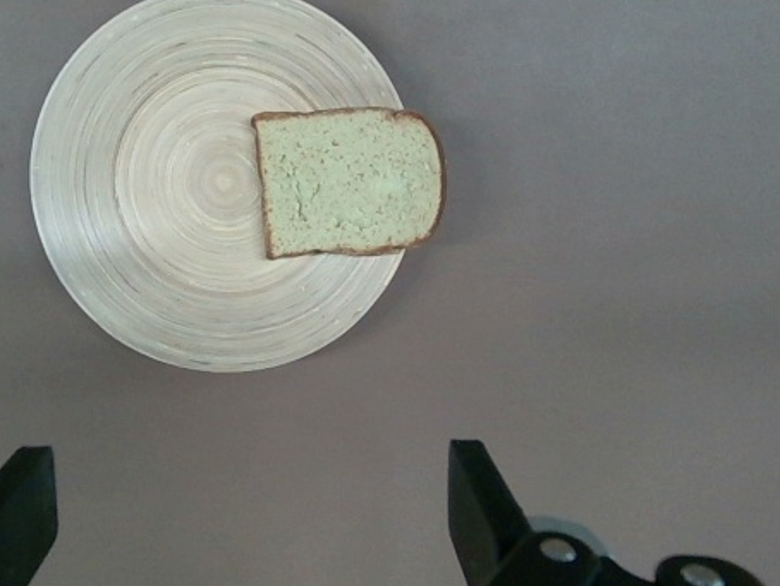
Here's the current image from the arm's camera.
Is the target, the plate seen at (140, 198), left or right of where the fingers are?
left
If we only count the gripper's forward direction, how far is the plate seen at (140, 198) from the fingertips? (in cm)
approximately 38.7 centimeters
